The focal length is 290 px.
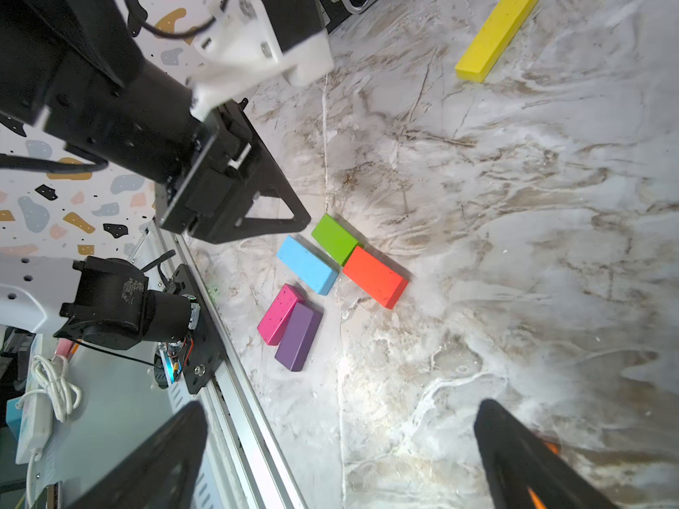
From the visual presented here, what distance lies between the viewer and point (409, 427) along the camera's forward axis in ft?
0.739

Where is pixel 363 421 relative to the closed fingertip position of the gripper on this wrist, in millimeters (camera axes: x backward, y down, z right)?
(-151, 84, 19)

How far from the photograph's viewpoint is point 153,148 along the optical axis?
15.5cm

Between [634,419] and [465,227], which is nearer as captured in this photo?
[634,419]

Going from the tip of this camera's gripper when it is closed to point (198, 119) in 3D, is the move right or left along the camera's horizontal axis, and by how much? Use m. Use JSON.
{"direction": "left", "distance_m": 0.081}

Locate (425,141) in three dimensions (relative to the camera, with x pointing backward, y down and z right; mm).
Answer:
(-294, -110, 89)

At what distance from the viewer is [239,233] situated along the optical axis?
0.196m

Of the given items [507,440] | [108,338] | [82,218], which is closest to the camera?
[507,440]

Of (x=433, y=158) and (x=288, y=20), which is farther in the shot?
(x=433, y=158)

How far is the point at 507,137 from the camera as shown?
247 millimetres

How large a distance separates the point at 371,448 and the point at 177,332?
298 millimetres

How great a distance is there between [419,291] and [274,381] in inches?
7.21

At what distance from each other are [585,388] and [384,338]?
139mm

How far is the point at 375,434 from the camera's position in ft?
0.781

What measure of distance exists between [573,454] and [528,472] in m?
0.152

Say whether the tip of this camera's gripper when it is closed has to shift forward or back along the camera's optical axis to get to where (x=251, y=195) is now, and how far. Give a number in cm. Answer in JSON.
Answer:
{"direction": "forward", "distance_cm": 8.1}

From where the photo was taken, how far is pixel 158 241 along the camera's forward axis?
1.876 feet

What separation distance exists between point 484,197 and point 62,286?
428 millimetres

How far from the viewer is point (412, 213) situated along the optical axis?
0.279 meters

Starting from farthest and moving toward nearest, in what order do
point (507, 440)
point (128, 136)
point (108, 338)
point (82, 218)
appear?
1. point (82, 218)
2. point (108, 338)
3. point (128, 136)
4. point (507, 440)

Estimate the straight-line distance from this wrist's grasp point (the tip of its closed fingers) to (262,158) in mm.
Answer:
135

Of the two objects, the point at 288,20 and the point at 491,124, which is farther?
the point at 491,124

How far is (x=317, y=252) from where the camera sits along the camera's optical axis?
33.3cm

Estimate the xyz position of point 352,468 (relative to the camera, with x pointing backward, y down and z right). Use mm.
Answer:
(-241, 167, 11)

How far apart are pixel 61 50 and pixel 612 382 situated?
1.065 feet

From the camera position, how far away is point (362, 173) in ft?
1.080

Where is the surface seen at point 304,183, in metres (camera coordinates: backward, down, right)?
(-0.380, -0.088, -0.046)
